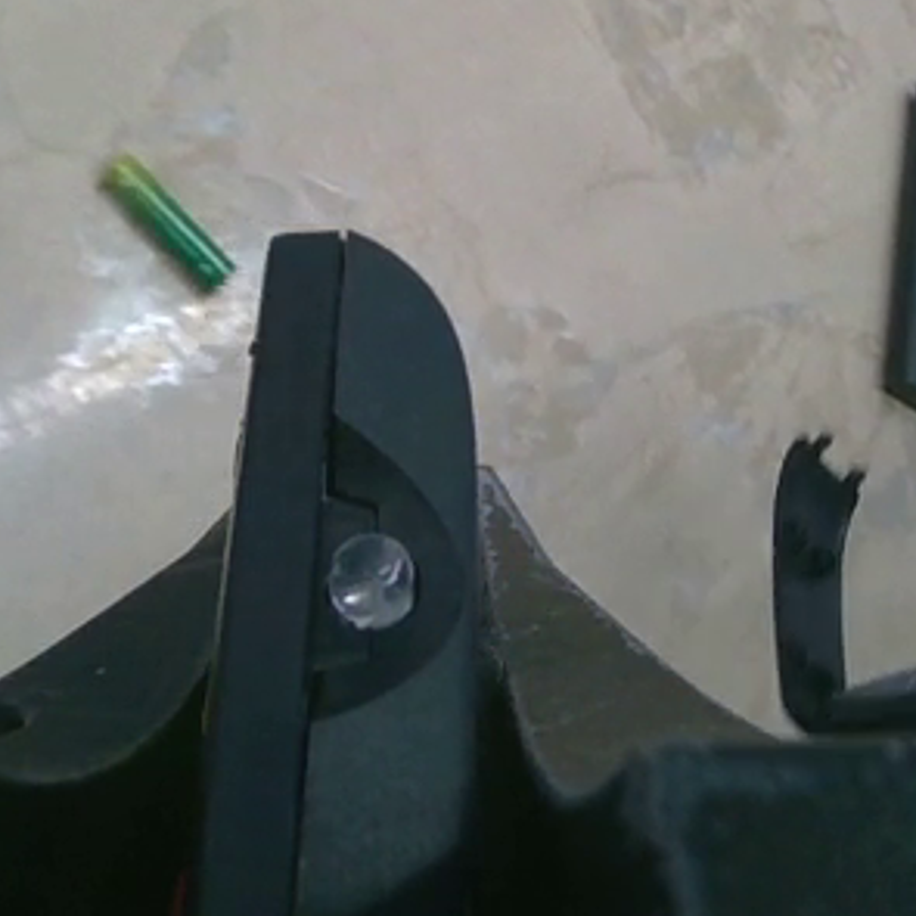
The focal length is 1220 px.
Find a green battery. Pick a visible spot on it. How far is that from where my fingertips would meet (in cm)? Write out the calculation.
Where the fingertips would meet: at (387, 483), depth: about 14.8 cm
Green battery: at (128, 181), depth: about 32.1 cm
Forward = object depth - fingertip depth = 32.1 - 14.8 = 17.3 cm
Right of the fingertips: about -7.8 cm
Down from the fingertips: about -5.1 cm
Straight-line distance = sqrt(forward^2 + right^2 + down^2) = sqrt(17.3^2 + (-7.8)^2 + (-5.1)^2) = 19.7 cm
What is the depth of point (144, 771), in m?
0.062
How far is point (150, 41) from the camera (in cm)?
34.7
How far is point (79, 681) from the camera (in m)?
0.079
